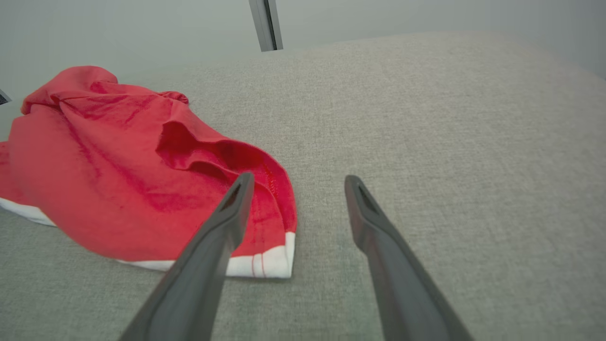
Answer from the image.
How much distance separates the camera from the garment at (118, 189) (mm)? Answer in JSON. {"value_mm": 152}
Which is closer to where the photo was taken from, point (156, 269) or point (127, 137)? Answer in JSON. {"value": "point (156, 269)"}
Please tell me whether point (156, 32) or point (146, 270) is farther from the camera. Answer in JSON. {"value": "point (156, 32)"}
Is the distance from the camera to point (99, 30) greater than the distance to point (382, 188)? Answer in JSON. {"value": true}
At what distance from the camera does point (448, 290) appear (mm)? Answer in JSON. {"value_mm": 108}
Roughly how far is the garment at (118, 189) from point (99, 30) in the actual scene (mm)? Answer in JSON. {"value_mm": 742}
